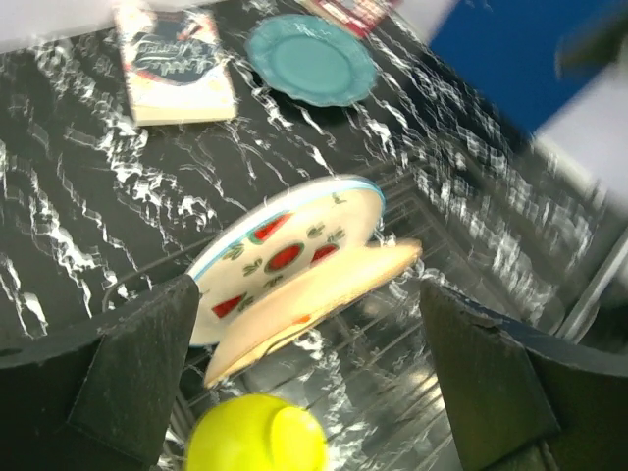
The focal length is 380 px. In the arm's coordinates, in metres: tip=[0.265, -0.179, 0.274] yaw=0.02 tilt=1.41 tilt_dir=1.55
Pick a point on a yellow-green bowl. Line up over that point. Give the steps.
Yellow-green bowl: pixel (256, 432)
Spot straight below the gripper: (254, 394)
Error right in the picture ≈ -0.004 m
Error up in the picture ≈ -0.040 m
Picture right, in the arm's axes = (cos(yaw), sin(yaw)) = (cos(0.02), sin(0.02)) = (1.000, 0.020)
Picture up, in the arm's axes = (-sin(yaw), cos(yaw)) = (-0.020, 1.000)
Move = error right × picture right + error up × picture up = -0.004 × (1.000, 0.020) + (-0.040) × (-0.020, 1.000) = (-0.003, -0.040) m
New position = tip + move = (0.265, -0.179) + (-0.003, -0.040) = (0.262, -0.219) m
Distance to move = √((-0.003)² + (-0.040)²) = 0.040 m
Already lined up (within 0.02 m)? 0.040 ≥ 0.02, so no
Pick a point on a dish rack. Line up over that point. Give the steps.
Dish rack: pixel (360, 370)
Spot straight below the gripper: (254, 394)
Error right in the picture ≈ 0.112 m
Error up in the picture ≈ 0.029 m
Picture right, in the arm's axes = (cos(yaw), sin(yaw)) = (cos(0.02), sin(0.02)) = (1.000, 0.020)
Picture up, in the arm's axes = (-sin(yaw), cos(yaw)) = (-0.020, 1.000)
Move = error right × picture right + error up × picture up = 0.112 × (1.000, 0.020) + 0.029 × (-0.020, 1.000) = (0.111, 0.031) m
New position = tip + move = (0.265, -0.179) + (0.111, 0.031) = (0.376, -0.148) m
Distance to move = √(0.111² + 0.031²) = 0.115 m
Already lined up (within 0.02 m)? 0.115 ≥ 0.02, so no
